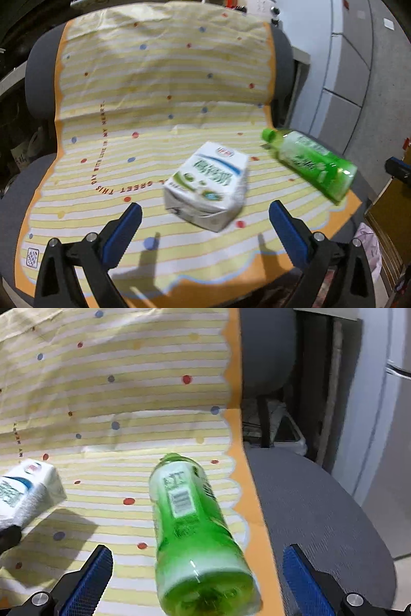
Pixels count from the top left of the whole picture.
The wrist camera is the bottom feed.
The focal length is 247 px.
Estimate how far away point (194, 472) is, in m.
0.243
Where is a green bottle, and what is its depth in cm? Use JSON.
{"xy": [194, 531], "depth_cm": 17.2}
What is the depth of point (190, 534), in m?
0.168
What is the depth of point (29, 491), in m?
0.190
